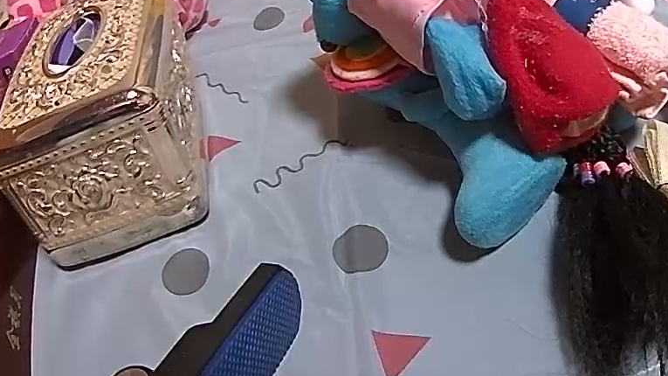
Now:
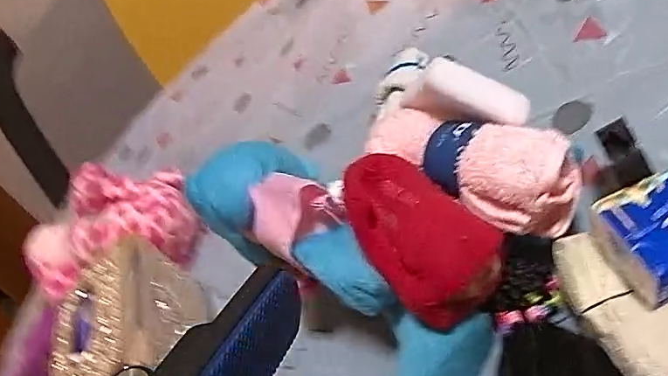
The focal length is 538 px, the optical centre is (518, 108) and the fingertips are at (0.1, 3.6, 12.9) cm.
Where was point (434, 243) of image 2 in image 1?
[576, 67]
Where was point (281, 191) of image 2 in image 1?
out of view
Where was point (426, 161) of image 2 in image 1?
[559, 8]
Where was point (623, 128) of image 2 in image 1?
out of view
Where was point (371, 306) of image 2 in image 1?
[476, 107]
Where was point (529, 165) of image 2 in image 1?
[660, 43]
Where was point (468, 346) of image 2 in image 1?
[542, 184]
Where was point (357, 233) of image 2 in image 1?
[493, 35]
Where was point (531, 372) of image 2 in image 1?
[620, 218]
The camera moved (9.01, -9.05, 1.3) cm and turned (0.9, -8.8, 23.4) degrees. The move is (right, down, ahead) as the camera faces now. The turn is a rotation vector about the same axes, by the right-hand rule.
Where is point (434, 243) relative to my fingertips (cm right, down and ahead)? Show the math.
In image 1: (576, 67)
Lens distortion: small
Without the rotation = (576, 67) rotated by (-0.9, 8.8, -23.4) degrees = (639, 37)
Disparity in y = 37 - 243 = -206 px
Pixels from centre = 37 - 108 = -71 px
Depth = (focal length * move down - pixels from centre * move ahead) / disparity = (538 * (-9.05) - (-71) * 1.3) / (-206) = (-4868.9 - (-92.3)) / (-206) = -4776.6 / (-206) = 23.2 cm
Right of the camera ~ -3.8 cm
Down from the camera ~ 6.0 cm
Offset = (right, down, depth) - fingertips = (-3.8, 6.0, 23.2) - (0.1, 3.6, 12.9) = (-3.9, 2.4, 10.3) cm
Is that point where the fingertips would close? no
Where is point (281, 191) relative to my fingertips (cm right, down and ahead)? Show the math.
In image 1: out of view, so can't triangulate
Estimated depth ~ 24.2 cm
Right of the camera ~ -11.6 cm
Down from the camera ~ 4.0 cm
Offset = (right, down, depth) - fingertips = (-11.6, 4.0, 24.2) - (0.1, 3.6, 12.9) = (-11.7, 0.4, 11.3) cm
Is that point where the fingertips would close? no
